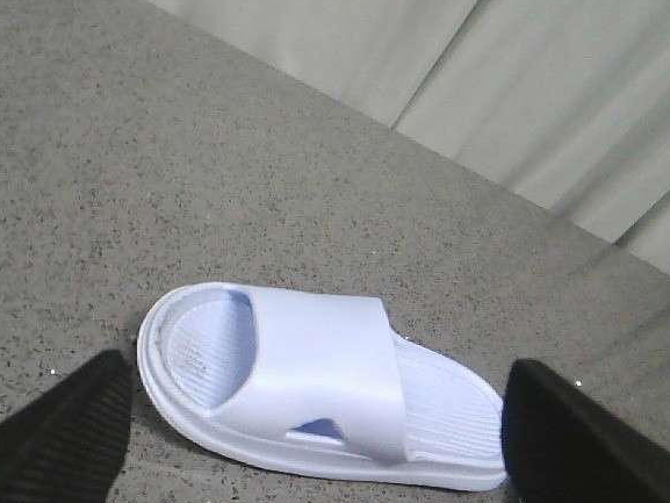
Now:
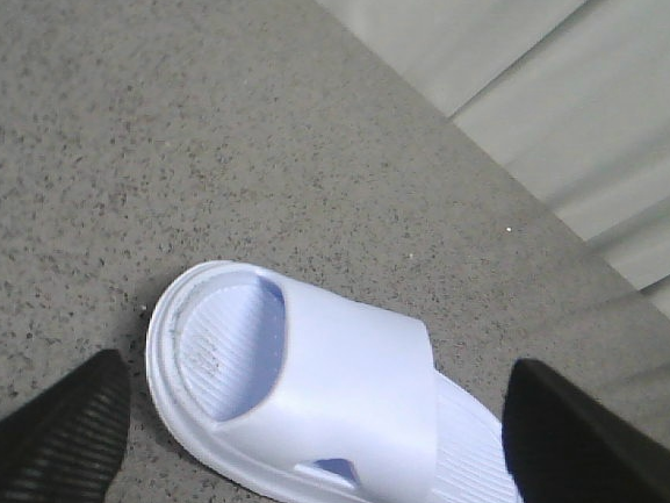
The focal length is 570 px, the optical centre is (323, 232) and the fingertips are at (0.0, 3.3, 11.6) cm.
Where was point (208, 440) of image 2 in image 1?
[206, 426]
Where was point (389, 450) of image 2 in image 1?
[362, 402]
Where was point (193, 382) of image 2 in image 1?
[184, 383]
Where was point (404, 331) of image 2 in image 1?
[361, 308]
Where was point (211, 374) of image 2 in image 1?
[200, 375]
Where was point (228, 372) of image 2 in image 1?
[215, 373]
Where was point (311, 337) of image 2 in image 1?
[279, 327]
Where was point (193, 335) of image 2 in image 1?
[177, 346]
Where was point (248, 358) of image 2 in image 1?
[231, 360]
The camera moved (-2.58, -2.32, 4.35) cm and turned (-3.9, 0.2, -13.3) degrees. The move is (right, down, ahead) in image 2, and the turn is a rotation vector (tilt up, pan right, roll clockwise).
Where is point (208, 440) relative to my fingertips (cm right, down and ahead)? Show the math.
Same point in image 1: (206, 426)
Lens distortion: small
With the camera's turn undone = (206, 426) rotated by (3.9, -0.2, 13.3) degrees = (170, 353)
Parallax in y = 353 - 440 = -87 px
Pixels from centre = 353 - 232 = 121 px
Depth = (focal length · move down - pixels from centre · move ahead) / parallax = (570 · (-2.32) - 121 · 4.35) / (-87) = (-1322.4 - 526.35) / (-87) = -1848.75 / (-87) = 21.2 cm
Right of the camera = (x - centre x) · depth / focal length = (208 - 323) · 21.2 / 570 = -4.3 cm
Down from the camera = (y - centre y) · depth / focal length = (440 - 232) · 21.2 / 570 = 7.7 cm
From the fingertips = (right, down, depth) - fingertips = (-4.3, 7.7, 21.2) - (0.0, 3.3, 11.6) = (-4.3, 4.4, 9.6) cm
Between the fingers? no
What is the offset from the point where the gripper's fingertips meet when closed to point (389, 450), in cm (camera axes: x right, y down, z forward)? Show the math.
Same point in image 1: (362, 402)
Lens distortion: small
With the camera's turn undone = (362, 402) rotated by (3.9, -0.2, 13.3) degrees = (324, 365)
Parallax in y = 365 - 450 = -85 px
Pixels from centre = 365 - 232 = 133 px
Depth = (focal length · move down - pixels from centre · move ahead) / parallax = (570 · (-2.32) - 133 · 4.35) / (-85) = (-1322.4 - 578.55) / (-85) = -1900.95 / (-85) = 22.4 cm
Right of the camera = (x - centre x) · depth / focal length = (389 - 323) · 22.4 / 570 = 2.6 cm
Down from the camera = (y - centre y) · depth / focal length = (450 - 232) · 22.4 / 570 = 8.6 cm
From the fingertips = (right, down, depth) - fingertips = (2.6, 8.6, 22.4) - (0.0, 3.3, 11.6) = (2.6, 5.3, 10.8) cm
Between the fingers? no
